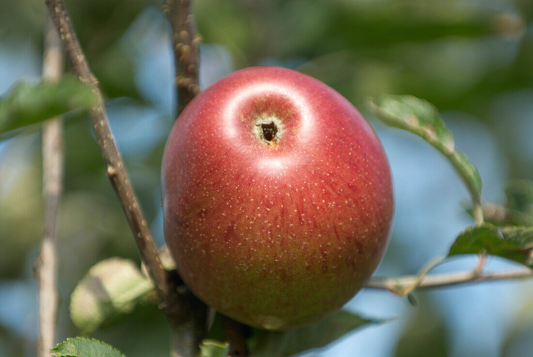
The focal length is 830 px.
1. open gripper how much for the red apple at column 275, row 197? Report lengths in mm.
71 millimeters
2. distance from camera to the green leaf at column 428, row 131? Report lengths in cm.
26.5 centimeters
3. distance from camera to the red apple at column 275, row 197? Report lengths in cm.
21.7 centimeters
